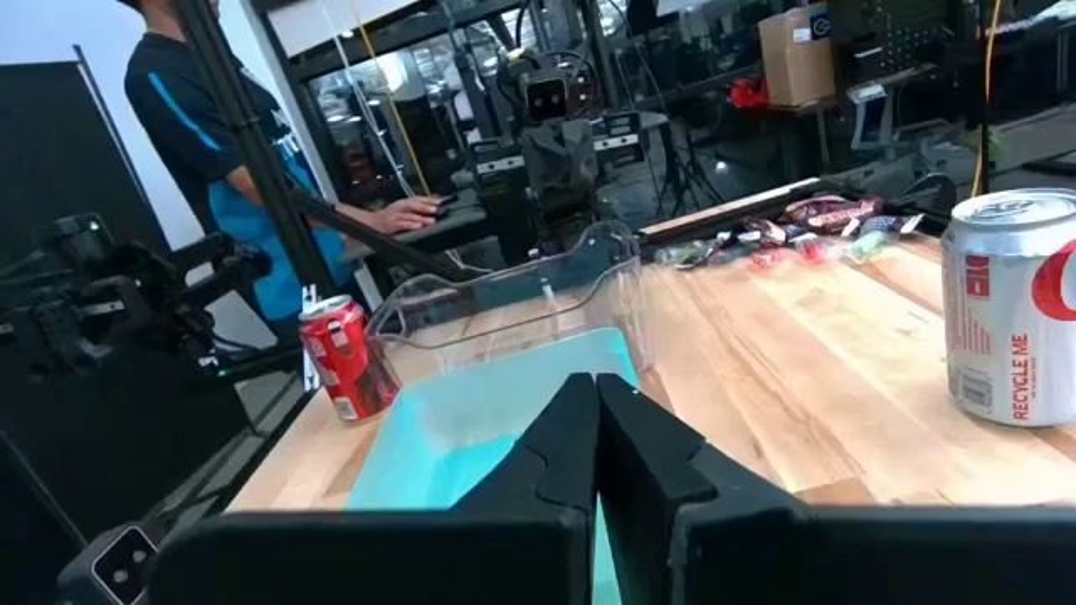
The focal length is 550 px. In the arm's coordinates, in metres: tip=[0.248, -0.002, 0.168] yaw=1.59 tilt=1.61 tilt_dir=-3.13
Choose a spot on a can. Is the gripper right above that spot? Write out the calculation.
Can: pixel (1011, 234)
Going straight down, the gripper lands: below the image
Gap right in the image ≈ 0.208 m
Gap up in the image ≈ 0.169 m
Image right, in the arm's axes = (cos(yaw), sin(yaw)) = (cos(1.59), sin(1.59)) = (-0.019, 1.000)
Image up, in the arm's axes = (-sin(yaw), cos(yaw)) = (-1.000, -0.019)
Move = gap right × image right + gap up × image up = 0.208 × (-0.019, 1.000) + 0.169 × (-1.000, -0.019) = (-0.173, 0.205) m
Goal = tip + move = (0.248, -0.002) + (-0.173, 0.205) = (0.075, 0.203) m
Length of the move = √((-0.173)² + 0.205²) = 0.268 m
Lined up (within 0.02 m)? 0.268 ≥ 0.02, so no
